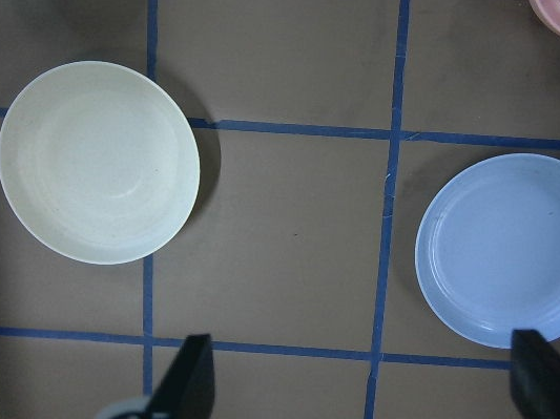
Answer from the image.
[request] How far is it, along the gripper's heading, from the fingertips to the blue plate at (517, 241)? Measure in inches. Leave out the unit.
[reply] 13.4
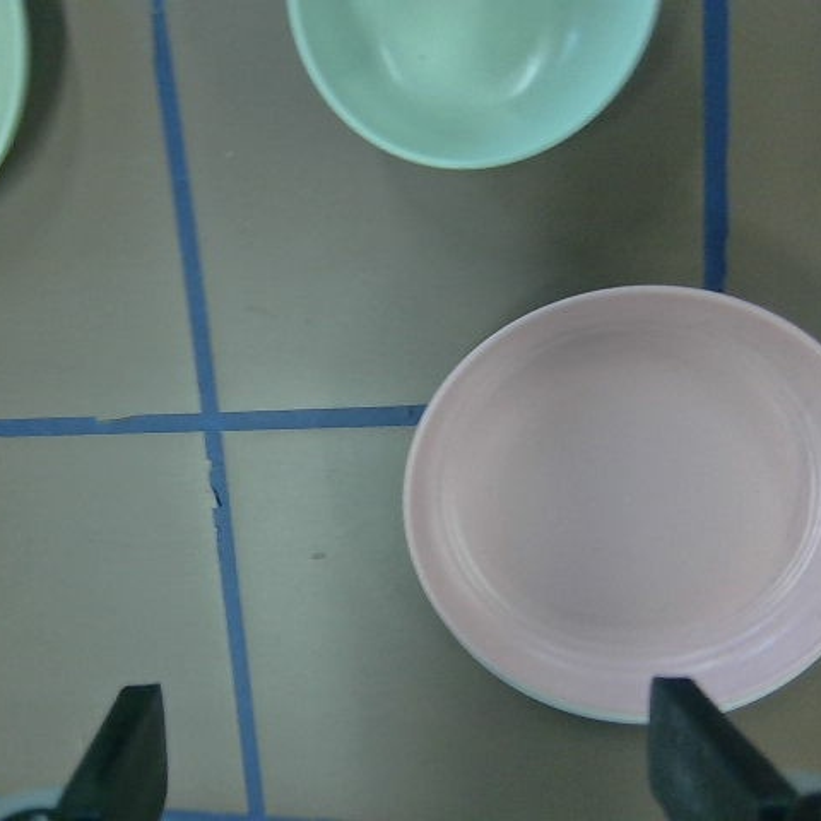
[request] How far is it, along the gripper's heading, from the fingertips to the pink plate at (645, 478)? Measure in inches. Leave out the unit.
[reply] 8.4
